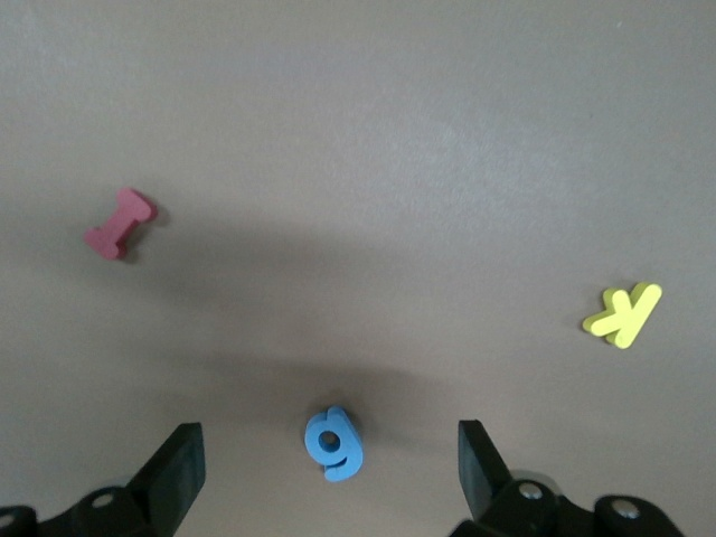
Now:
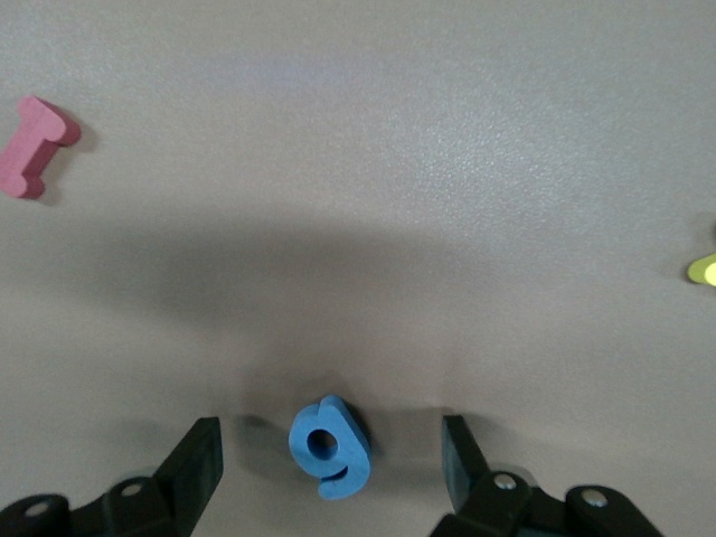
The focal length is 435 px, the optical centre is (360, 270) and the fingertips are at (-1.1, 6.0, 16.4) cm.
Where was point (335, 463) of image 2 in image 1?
[337, 455]
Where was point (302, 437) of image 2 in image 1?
[315, 436]
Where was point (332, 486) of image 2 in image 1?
[335, 471]
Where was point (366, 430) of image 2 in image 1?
[361, 429]
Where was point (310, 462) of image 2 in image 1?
[319, 454]
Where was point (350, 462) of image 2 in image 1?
[349, 454]
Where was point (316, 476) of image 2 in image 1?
[323, 464]
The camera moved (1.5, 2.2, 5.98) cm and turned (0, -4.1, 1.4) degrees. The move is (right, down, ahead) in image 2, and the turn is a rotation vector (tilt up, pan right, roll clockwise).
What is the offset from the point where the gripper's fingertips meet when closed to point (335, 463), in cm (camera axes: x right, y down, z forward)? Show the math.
Same point in image 1: (337, 455)
Lens distortion: small
With the camera's turn undone = (337, 455) rotated by (0, 4.1, -1.4) degrees = (373, 455)
Disparity in x = 373 - 335 = 38 px
Pixels from centre = 373 - 360 = 13 px
Depth = (focal length * move right - pixels from centre * move ahead) / disparity = (435 * 1.5 - 13 * 5.98) / 38 = (652.5 - 77.74) / 38 = 574.76 / 38 = 15.1 cm
Right of the camera = (x - centre x) * depth / focal length = (335 - 360) * 15.1 / 435 = -0.9 cm
Down from the camera = (y - centre y) * depth / focal length = (463 - 270) * 15.1 / 435 = 6.7 cm
From the fingertips = (right, down, depth) - fingertips = (-0.9, 6.7, 15.1) - (-1.1, 6.0, 16.4) = (0.2, 0.7, -1.3) cm
Would closing now pinch that exact spot? yes
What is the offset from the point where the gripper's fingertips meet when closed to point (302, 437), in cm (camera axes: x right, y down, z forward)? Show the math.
Same point in image 1: (315, 436)
Lens distortion: small
With the camera's turn undone = (315, 436) rotated by (0, 4.1, -1.4) degrees = (350, 436)
Disparity in x = 350 - 302 = 48 px
Pixels from centre = 350 - 360 = -10 px
Depth = (focal length * move right - pixels from centre * move ahead) / disparity = (435 * 1.5 - (-10) * 5.98) / 48 = (652.5 - (-59.8)) / 48 = 712.3 / 48 = 14.8 cm
Right of the camera = (x - centre x) * depth / focal length = (302 - 360) * 14.8 / 435 = -2.0 cm
Down from the camera = (y - centre y) * depth / focal length = (437 - 270) * 14.8 / 435 = 5.7 cm
From the fingertips = (right, down, depth) - fingertips = (-2.0, 5.7, 14.8) - (-1.1, 6.0, 16.4) = (-0.9, -0.3, -1.6) cm
Would closing now pinch that exact spot? yes
